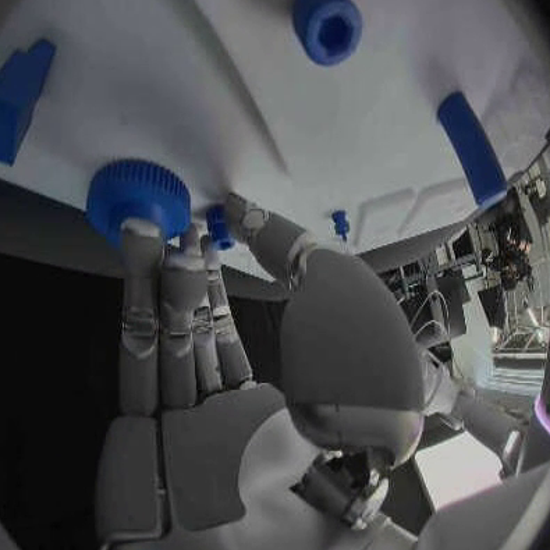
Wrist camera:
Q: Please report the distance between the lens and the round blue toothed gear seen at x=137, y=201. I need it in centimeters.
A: 7.3 centimeters.
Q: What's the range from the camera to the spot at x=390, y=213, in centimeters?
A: That's 16.0 centimeters.
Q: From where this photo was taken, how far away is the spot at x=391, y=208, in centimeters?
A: I'd estimate 15.0 centimeters.
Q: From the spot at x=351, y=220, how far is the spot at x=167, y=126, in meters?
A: 0.171 meters or so.
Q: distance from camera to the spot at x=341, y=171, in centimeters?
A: The camera is 11.0 centimeters from the spot at x=341, y=171.
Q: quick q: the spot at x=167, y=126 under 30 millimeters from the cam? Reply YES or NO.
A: NO
